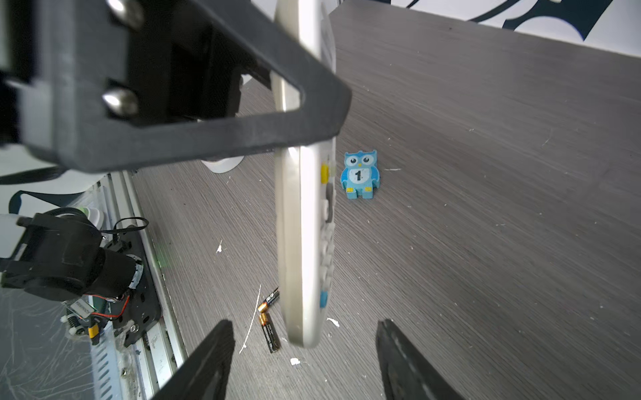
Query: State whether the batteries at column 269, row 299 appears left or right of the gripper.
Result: Left
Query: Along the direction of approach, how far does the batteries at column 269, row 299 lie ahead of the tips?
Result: 146mm
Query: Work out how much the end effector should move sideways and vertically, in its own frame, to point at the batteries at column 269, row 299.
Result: Left 44mm, then down 150mm
